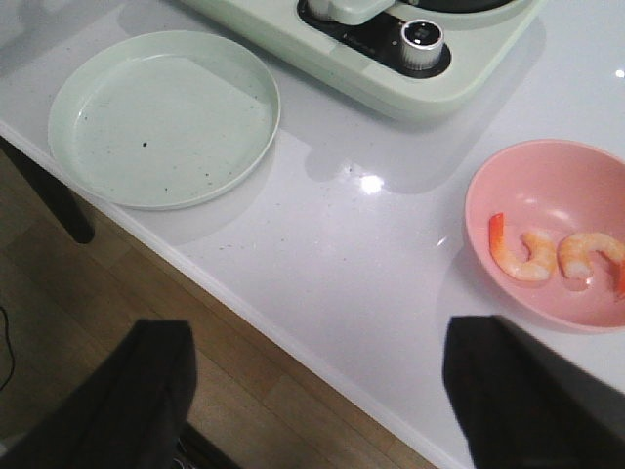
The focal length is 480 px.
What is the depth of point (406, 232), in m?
0.36
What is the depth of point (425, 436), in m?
0.30
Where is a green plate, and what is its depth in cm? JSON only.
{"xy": [166, 119], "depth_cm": 40.7}
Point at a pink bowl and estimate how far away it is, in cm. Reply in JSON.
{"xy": [561, 188], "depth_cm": 34.7}
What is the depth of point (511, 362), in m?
0.09
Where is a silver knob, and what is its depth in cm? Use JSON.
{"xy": [422, 34], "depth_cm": 35.0}
